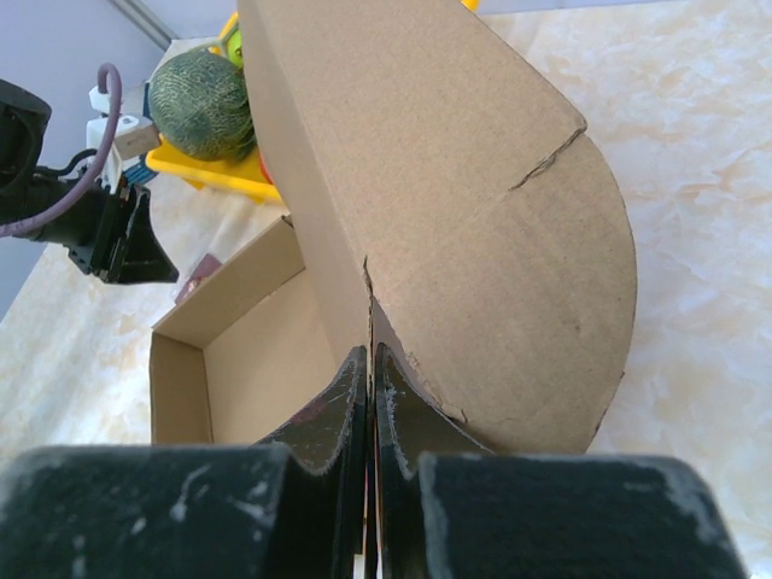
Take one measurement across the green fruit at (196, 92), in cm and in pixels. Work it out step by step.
Physical size: about 11.7 cm
Edges: (189, 50), (208, 159)
Size in pixels = sqrt((208 - 189)^2 + (159 - 50)^2) = 111 px
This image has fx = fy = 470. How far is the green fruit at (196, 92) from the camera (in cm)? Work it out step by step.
Distance = focal length * physical size / size in pixels = 470 * 11.7 / 111 = 49.5 cm
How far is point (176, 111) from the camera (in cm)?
50.9
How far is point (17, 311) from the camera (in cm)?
73.8
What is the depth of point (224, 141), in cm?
53.9
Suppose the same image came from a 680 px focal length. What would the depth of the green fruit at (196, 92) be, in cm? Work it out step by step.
Distance = focal length * physical size / size in pixels = 680 * 11.7 / 111 = 71.7 cm
